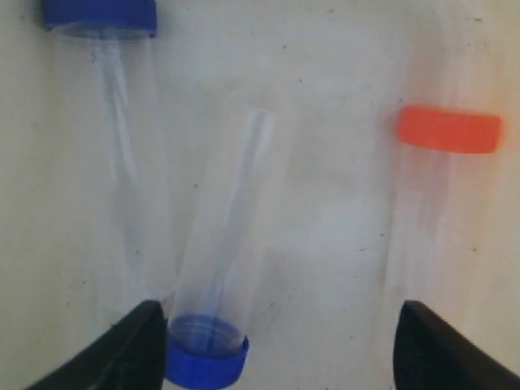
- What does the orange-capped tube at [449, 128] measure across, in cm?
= 1.5
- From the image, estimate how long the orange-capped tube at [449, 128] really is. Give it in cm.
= 3.7
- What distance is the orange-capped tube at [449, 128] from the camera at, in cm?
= 16.4
